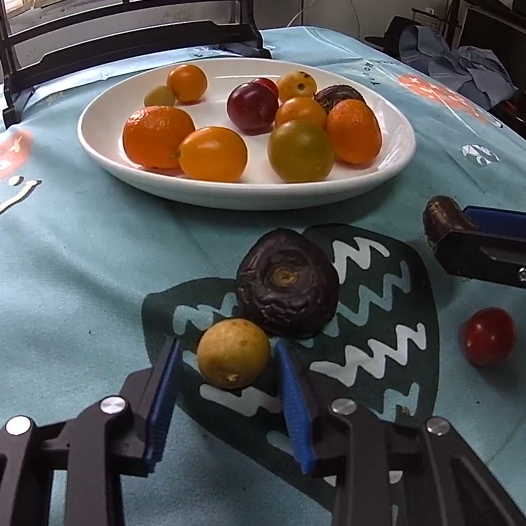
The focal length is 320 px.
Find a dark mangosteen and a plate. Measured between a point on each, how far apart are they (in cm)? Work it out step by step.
Dark mangosteen: pixel (286, 279), depth ≈ 13.1 cm
Plate: pixel (260, 190), depth ≈ 13.9 cm
Difference across the image ≈ 4.0 cm
Depth difference = 13.9 - 13.1 = 0.8 cm
Distance = sqrt(difference across the image^2 + depth difference^2) = sqrt(4.0^2 + 0.8^2) = 4.1 cm
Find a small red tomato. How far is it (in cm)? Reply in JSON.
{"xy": [489, 333], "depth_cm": 10.8}
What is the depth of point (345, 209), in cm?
18.5
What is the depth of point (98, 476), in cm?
5.2
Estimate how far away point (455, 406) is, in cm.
10.7
